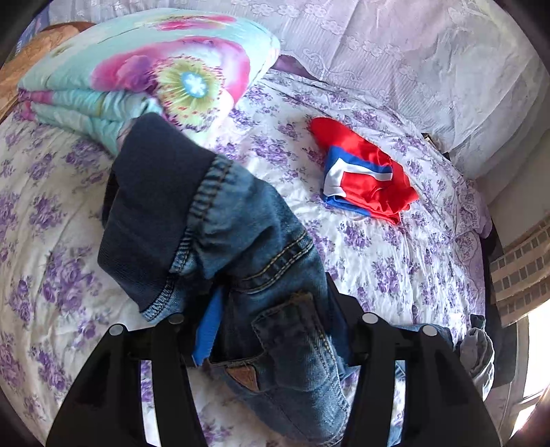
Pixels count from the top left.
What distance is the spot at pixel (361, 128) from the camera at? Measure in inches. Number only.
16.6

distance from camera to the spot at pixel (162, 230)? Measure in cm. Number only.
9.0

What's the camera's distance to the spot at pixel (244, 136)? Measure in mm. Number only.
314

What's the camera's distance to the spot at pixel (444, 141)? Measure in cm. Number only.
45.0

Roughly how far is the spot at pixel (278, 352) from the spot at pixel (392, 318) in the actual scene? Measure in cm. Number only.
26.3

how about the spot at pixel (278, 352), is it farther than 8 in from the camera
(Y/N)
N

